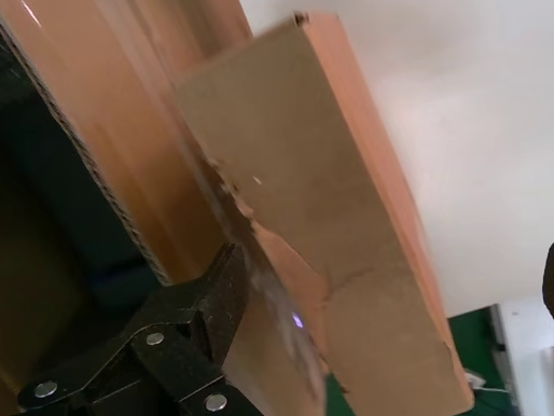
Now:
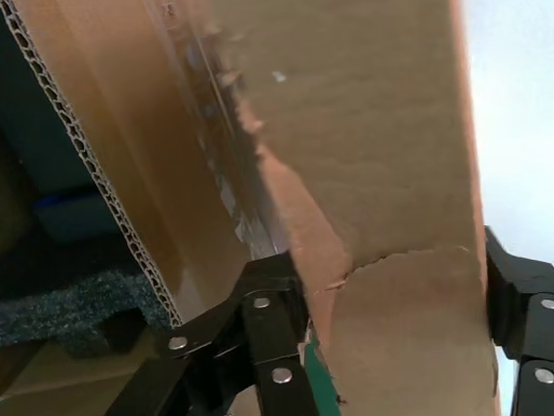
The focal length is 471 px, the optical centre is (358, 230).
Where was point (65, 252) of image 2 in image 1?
[118, 318]
